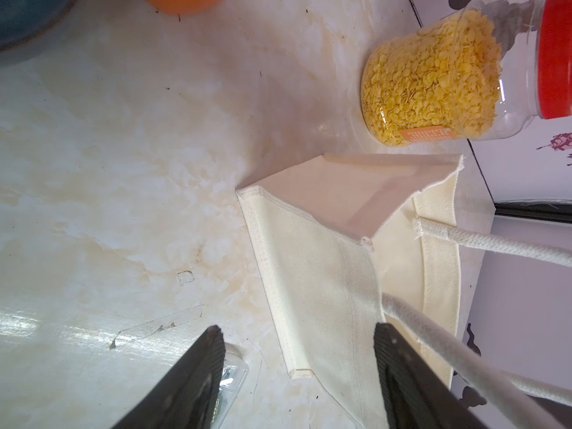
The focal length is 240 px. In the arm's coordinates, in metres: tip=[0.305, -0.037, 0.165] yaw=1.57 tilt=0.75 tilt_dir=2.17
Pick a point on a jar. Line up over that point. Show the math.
Jar: at (495, 67)
Where the gripper would land: (192, 256)
Gap right in the picture ≈ 0.238 m
Gap up in the picture ≈ 0.163 m
Picture right, in the arm's axes = (cos(yaw), sin(yaw)) = (cos(1.57), sin(1.57)) = (0.001, 1.000)
Picture up, in the arm's axes = (-sin(yaw), cos(yaw)) = (-1.000, 0.001)
Move = gap right × picture right + gap up × picture up = 0.238 × (0.001, 1.000) + 0.163 × (-1.000, 0.001) = (-0.163, 0.238) m
Target = tip + move = (0.305, -0.037) + (-0.163, 0.238) = (0.142, 0.201) m
Distance to move = √((-0.163)² + 0.238²) = 0.288 m
Lined up to begin with (within 0.02 m)? 0.288 ≥ 0.02, so no
